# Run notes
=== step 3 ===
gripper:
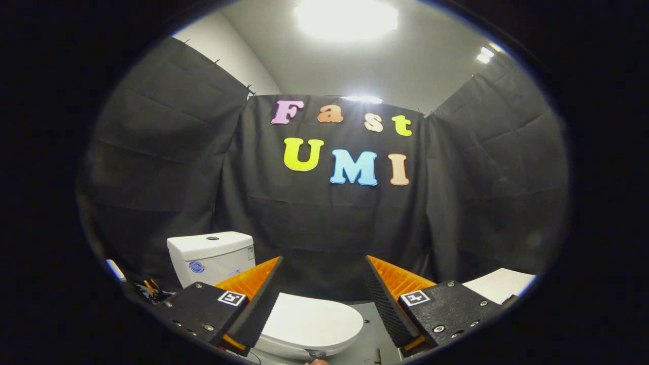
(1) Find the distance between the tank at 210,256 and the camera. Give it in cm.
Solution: Close to 36.8 centimetres.
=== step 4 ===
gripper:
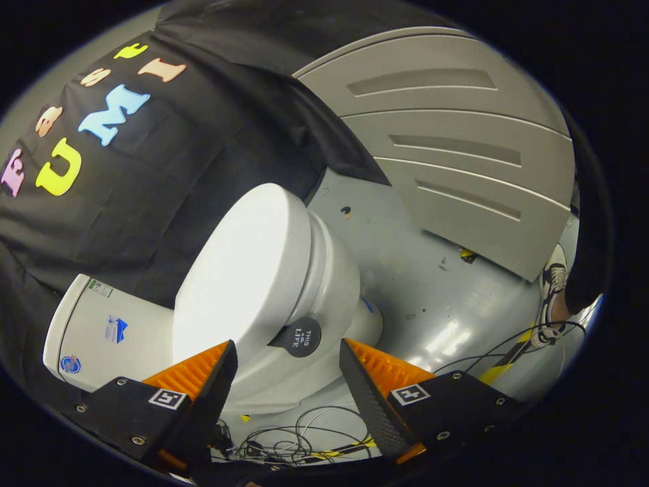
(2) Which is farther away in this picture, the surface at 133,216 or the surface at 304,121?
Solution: The surface at 304,121 is more distant.
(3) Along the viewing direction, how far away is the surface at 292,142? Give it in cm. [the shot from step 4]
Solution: About 111.2 centimetres.
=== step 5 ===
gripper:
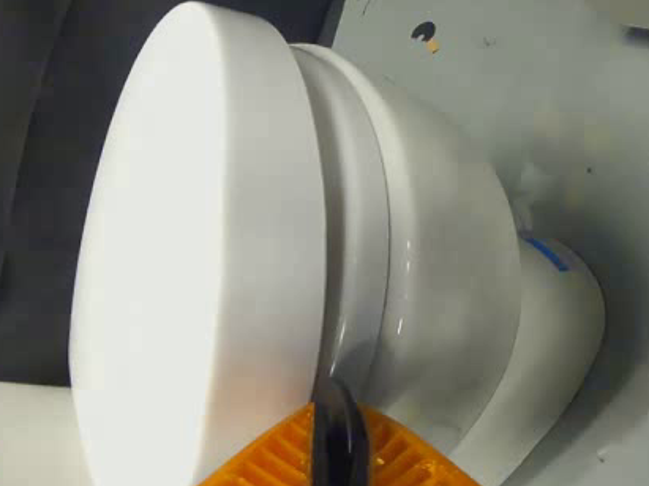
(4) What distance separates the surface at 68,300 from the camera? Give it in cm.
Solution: 104.8 centimetres from the camera.
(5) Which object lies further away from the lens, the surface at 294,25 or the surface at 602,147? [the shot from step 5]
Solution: My answer is the surface at 294,25.
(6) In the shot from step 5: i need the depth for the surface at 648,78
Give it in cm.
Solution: Maybe 41.7 centimetres.
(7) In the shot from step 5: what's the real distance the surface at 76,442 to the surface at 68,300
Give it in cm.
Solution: The distance is about 70.6 centimetres.
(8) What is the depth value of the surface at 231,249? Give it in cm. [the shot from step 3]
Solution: Roughly 46.6 centimetres from the viewpoint.
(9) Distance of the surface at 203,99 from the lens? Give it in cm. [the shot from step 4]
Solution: It's 77.3 centimetres away.
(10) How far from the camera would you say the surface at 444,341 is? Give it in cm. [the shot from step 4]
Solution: Around 39.6 centimetres.
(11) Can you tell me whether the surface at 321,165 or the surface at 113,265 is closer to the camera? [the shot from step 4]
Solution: The surface at 113,265 is closest.
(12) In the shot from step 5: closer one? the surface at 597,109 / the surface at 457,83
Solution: The nearer one is the surface at 597,109.
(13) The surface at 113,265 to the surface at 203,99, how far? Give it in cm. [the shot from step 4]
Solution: It's about 110.2 centimetres.
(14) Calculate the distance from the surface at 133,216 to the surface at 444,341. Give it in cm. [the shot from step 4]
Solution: About 129.3 centimetres.
